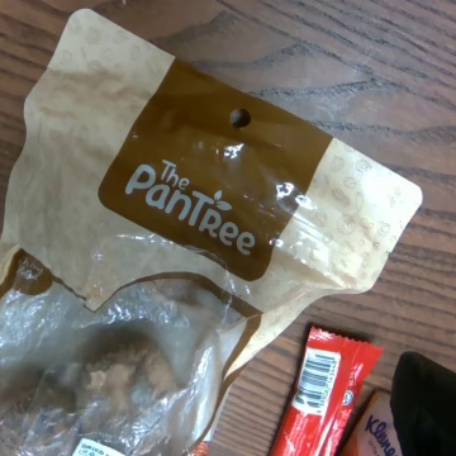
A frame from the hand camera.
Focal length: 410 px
How much does the wrist need to advance for the fingertips to be even with the printed barcode at (318,373)? -> 7.0cm
How far are the gripper fingertips from the tan PanTree snack bag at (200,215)? -> 7.1cm
Tell me the sideways distance I'd have to cover to line up with the packet at (341,359). -> 7.8cm right
What is the distance between the camera and the packet at (341,359)? -> 18.8cm
